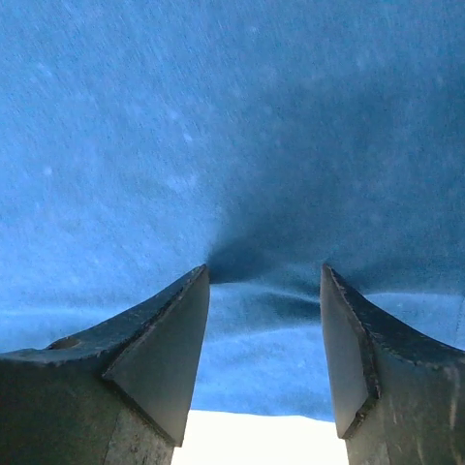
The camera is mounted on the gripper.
1. Tell me the distance from the viewpoint to the navy cloth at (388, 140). [cm]
About 11.8 cm.
2. Does the navy cloth lie left or right of the jaws?
Going by the photo, right.
